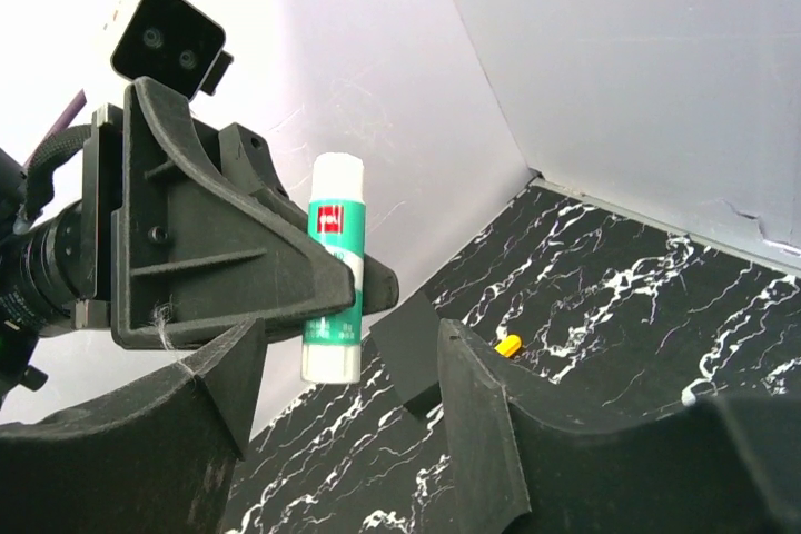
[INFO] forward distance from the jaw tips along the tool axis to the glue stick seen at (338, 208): 3.5cm
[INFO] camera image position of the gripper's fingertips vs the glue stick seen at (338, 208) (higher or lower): lower
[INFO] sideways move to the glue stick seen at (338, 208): 0.3cm to the left
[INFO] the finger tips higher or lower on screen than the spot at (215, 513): higher
